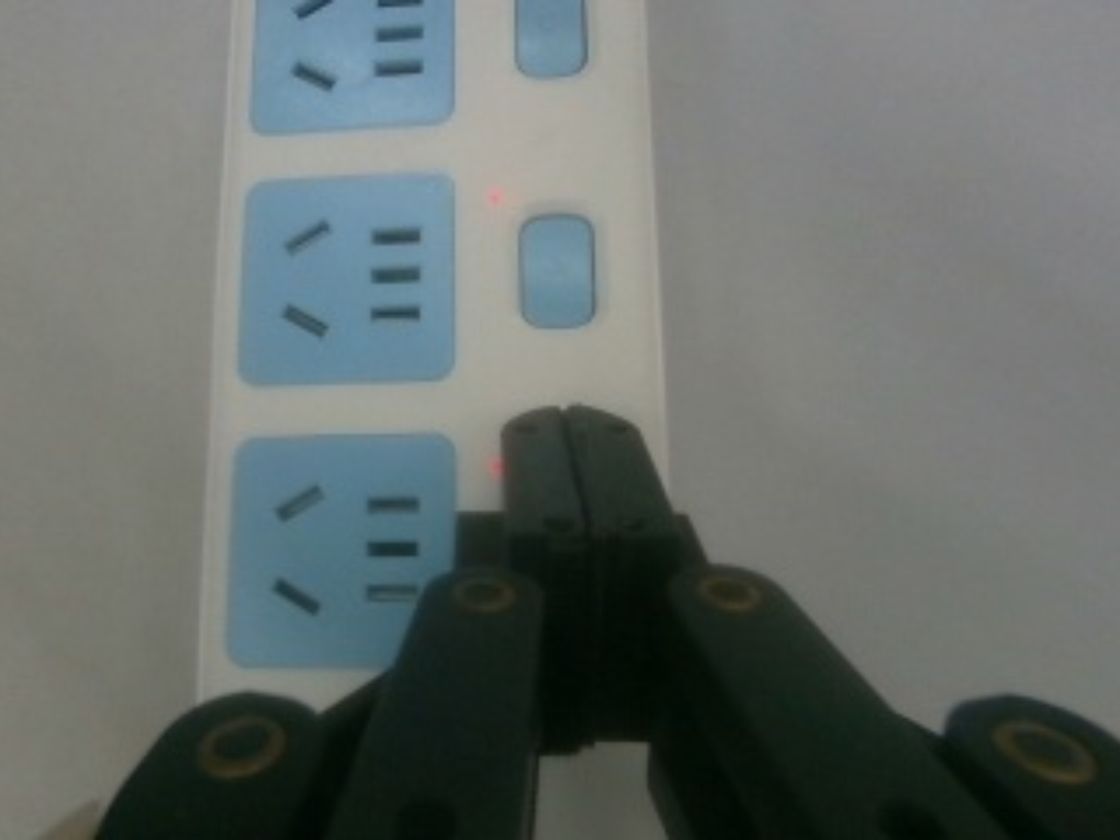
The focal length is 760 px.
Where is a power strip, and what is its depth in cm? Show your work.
Location: (439, 236)
Opposite edges: (215, 353), (659, 353)
Span in pixels = 659 - 215 = 444 px
True span ~ 6.9 cm
Depth = focal length * true span / span in pixels = 760 * 6.9 / 444 = 11.8 cm
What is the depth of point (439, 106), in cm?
12.3
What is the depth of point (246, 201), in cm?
12.3
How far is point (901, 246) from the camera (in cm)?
14.2
